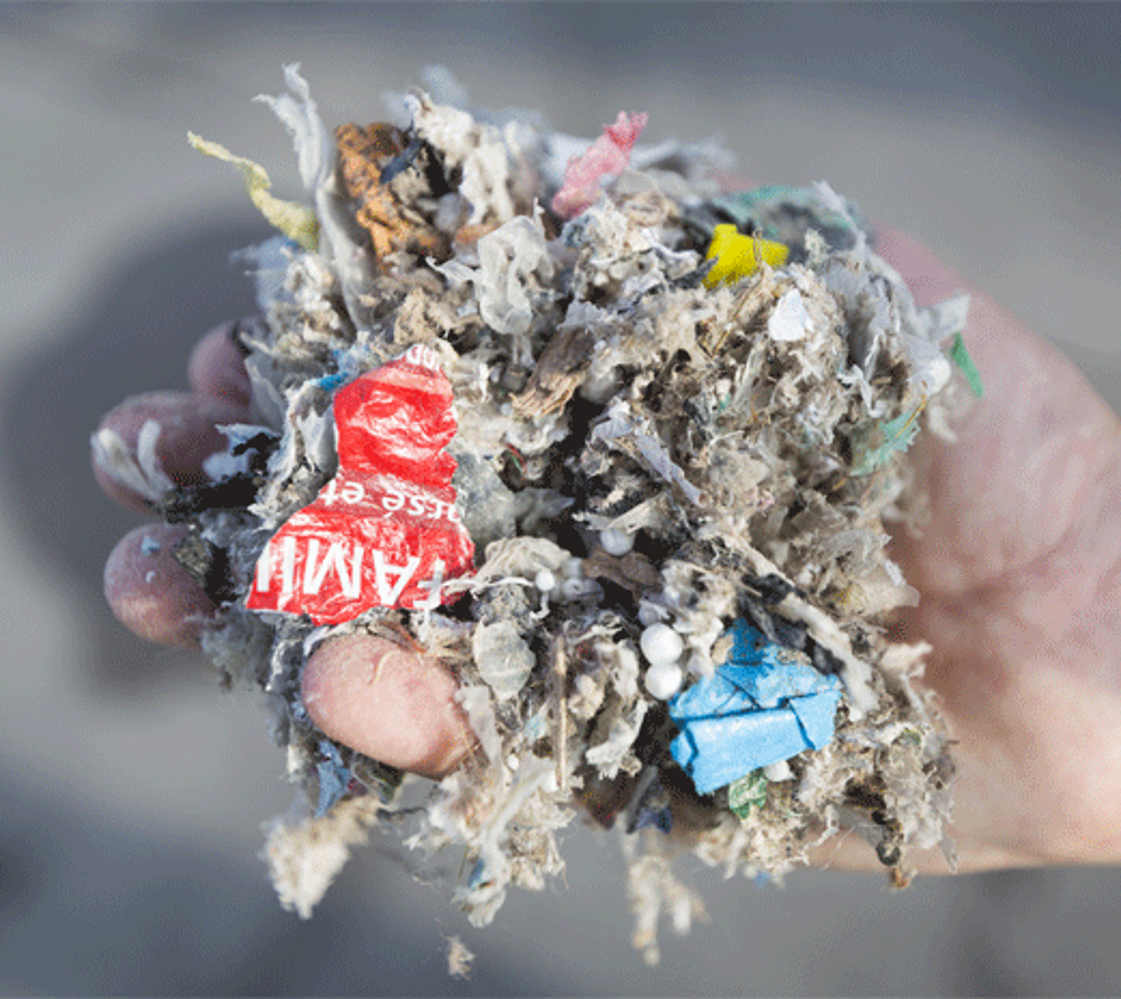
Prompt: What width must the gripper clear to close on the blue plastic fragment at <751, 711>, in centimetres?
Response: 2.4cm

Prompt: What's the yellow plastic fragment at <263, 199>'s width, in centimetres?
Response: 0.5cm

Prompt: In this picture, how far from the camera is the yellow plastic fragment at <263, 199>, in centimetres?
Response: 17.5cm

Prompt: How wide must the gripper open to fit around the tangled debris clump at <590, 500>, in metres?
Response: 0.127m

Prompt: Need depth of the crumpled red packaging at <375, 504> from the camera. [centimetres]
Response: 15.3cm

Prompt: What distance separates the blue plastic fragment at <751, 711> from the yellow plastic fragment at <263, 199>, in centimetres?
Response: 11.6cm

